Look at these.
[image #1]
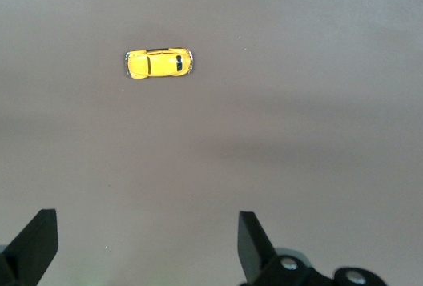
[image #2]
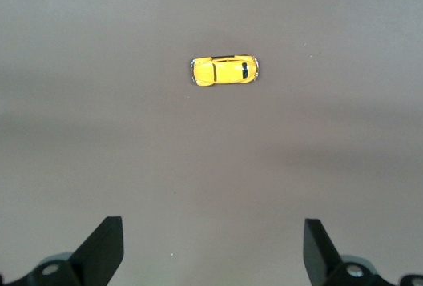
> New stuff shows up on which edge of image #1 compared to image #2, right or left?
right
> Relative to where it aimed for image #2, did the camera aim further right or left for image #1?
right
